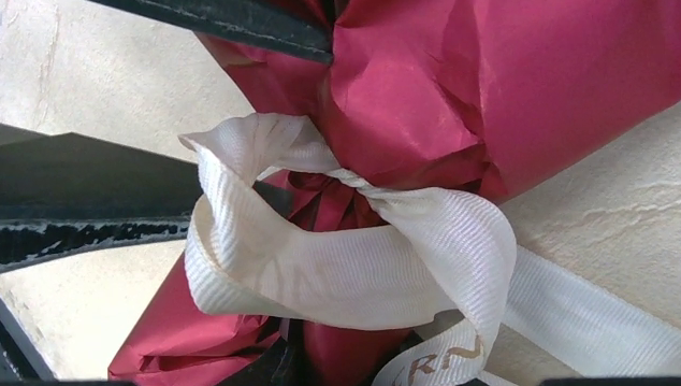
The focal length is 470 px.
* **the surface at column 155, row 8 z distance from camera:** 0.072 m
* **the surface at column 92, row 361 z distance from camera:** 0.275 m
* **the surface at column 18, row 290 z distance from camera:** 0.311 m
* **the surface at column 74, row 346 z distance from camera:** 0.284 m
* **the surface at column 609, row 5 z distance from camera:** 0.071 m
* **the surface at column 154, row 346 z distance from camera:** 0.124 m
